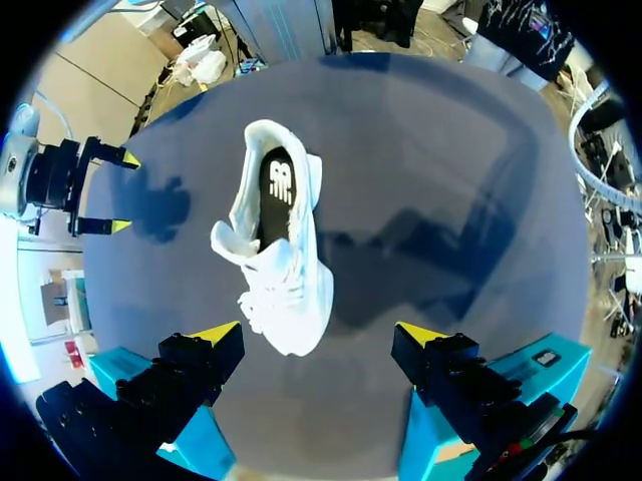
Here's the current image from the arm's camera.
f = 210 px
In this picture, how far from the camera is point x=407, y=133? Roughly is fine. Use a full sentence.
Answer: The camera sees point x=407, y=133 at a depth of 0.28 metres.
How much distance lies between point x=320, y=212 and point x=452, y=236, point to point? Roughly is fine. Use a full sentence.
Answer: The distance from point x=320, y=212 to point x=452, y=236 is 0.20 metres.
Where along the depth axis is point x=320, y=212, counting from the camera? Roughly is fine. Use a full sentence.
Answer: The z-distance from the camera to point x=320, y=212 is 0.30 metres.
